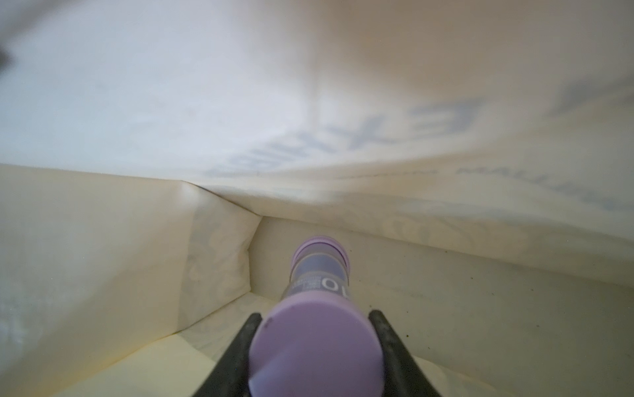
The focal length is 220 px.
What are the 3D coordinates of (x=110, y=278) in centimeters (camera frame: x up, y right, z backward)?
(-4.0, -10.7, -11.6)

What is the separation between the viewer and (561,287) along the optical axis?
14.4cm

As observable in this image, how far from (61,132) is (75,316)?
9.1 centimetres

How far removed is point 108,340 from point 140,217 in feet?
0.206

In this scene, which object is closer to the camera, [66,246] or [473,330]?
[66,246]

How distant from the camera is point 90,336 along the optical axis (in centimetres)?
11.2

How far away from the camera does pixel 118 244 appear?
117 mm

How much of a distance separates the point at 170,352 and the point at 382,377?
140 mm

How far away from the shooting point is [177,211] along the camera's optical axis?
14.5cm

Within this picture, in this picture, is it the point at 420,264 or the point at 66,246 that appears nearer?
the point at 66,246

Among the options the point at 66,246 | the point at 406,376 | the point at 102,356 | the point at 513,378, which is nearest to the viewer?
the point at 406,376

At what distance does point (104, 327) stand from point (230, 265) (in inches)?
3.33

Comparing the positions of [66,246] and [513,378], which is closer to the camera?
[66,246]

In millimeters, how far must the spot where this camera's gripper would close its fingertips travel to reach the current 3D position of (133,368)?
114

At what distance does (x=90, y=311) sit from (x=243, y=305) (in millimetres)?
110

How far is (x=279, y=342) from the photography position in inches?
2.68

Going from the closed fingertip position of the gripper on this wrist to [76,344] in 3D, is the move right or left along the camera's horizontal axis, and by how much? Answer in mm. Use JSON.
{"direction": "left", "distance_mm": 116}

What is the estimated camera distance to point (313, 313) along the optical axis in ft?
0.225

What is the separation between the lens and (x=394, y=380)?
63mm

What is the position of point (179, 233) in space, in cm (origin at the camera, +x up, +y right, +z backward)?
(-2.3, -9.2, -14.9)

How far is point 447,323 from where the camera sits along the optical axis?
16.8cm

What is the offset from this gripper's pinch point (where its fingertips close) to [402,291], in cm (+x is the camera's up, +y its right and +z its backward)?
(-2.1, 7.0, -8.7)

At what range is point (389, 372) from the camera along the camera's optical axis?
0.066 metres

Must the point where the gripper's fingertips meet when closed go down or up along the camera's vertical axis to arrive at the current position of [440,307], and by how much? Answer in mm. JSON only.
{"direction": "down", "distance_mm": 28}

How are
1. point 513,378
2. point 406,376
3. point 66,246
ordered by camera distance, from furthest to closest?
point 513,378
point 66,246
point 406,376

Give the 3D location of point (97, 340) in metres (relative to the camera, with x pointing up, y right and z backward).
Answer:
(-0.069, -0.113, -0.115)

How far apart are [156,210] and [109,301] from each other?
0.049m
